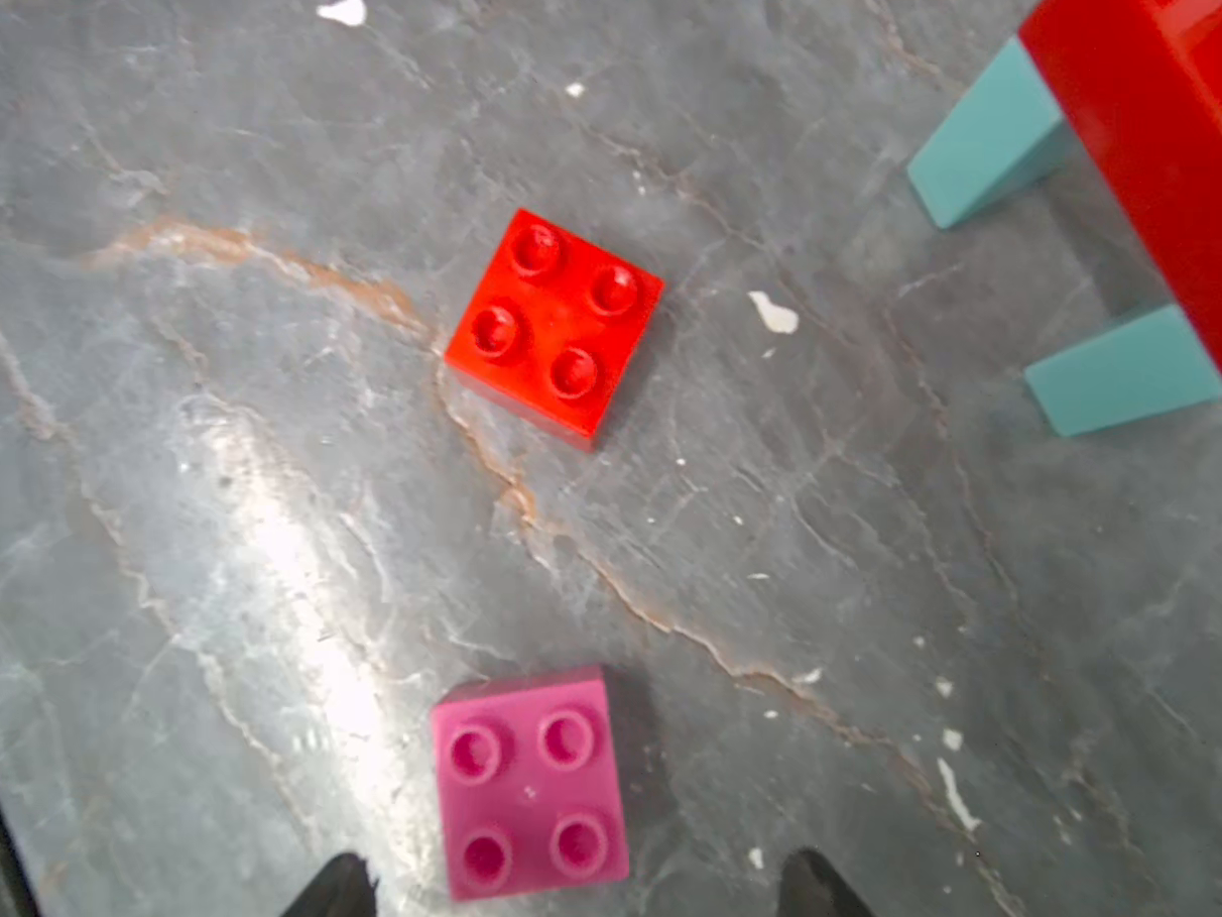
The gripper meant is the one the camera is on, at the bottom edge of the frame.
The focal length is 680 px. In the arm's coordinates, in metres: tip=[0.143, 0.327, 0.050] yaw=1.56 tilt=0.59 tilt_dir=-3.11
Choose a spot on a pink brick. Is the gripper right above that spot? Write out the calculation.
Pink brick: pixel (526, 756)
Where the gripper would land: (586, 822)
Gap right in the picture ≈ -0.010 m
Gap up in the picture ≈ 0.009 m
Picture right, in the arm's axes = (cos(yaw), sin(yaw)) = (cos(1.56), sin(1.56)) = (0.011, 1.000)
Picture up, in the arm's axes = (-sin(yaw), cos(yaw)) = (-1.000, 0.011)
Move = gap right × picture right + gap up × picture up = -0.010 × (0.011, 1.000) + 0.009 × (-1.000, 0.011) = (-0.009, -0.010) m
New position = tip + move = (0.143, 0.327) + (-0.009, -0.010) = (0.134, 0.317) m
Length of the move = √((-0.009)² + (-0.010)²) = 0.013 m
Lined up (within 0.02 m)? 0.013 < 0.02, so yes
